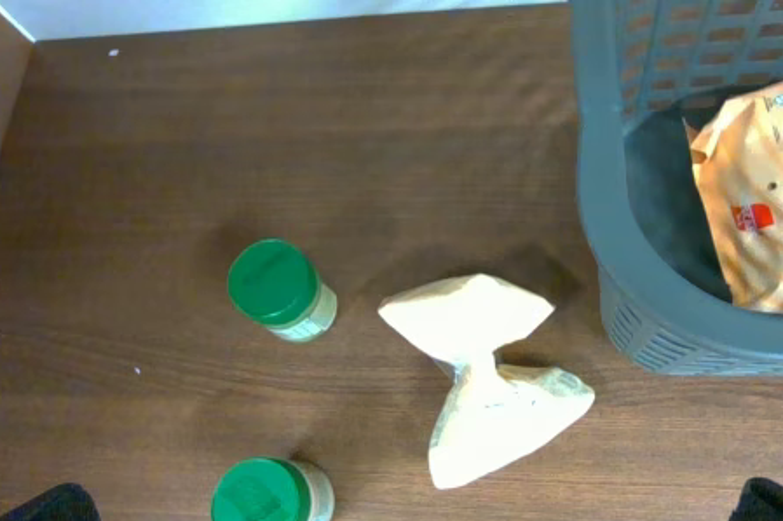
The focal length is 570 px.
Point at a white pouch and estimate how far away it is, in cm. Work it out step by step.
Location: (466, 314)
Edge pixels: (462, 277), (520, 458)
Size in pixels = √((520 - 462)² + (458 - 277)²) = 190 px
True size ≈ 14.6 cm
Distance from the camera = focal length · true size / size in pixels = 570 · 14.6 / 190 = 43.8 cm
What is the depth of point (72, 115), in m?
0.630
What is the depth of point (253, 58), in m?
0.622
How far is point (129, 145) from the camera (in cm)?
60.8
